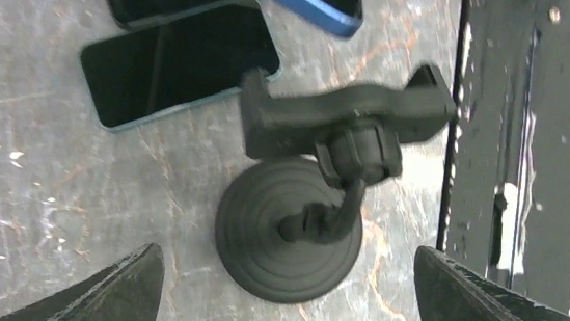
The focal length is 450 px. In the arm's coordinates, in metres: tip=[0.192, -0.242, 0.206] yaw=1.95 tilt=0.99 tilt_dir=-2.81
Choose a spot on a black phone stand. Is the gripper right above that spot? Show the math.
Black phone stand: at (289, 211)
Where the gripper would land: (271, 254)
Error right in the picture ≈ 0.013 m
Error up in the picture ≈ 0.032 m
Picture right, in the arm's axes = (cos(yaw), sin(yaw)) = (cos(1.95), sin(1.95)) = (-0.370, 0.929)
Picture up, in the arm's axes = (-sin(yaw), cos(yaw)) = (-0.929, -0.370)
Move = error right * picture right + error up * picture up = 0.013 * (-0.370, 0.929) + 0.032 * (-0.929, -0.370) = (-0.035, 0.000) m
New position = tip + move = (0.192, -0.242) + (-0.035, 0.000) = (0.157, -0.242) m
Length of the move = sqrt((-0.035)^2 + 0.000^2) = 0.035 m
Lined up (within 0.02 m)? 0.035 >= 0.02, so no
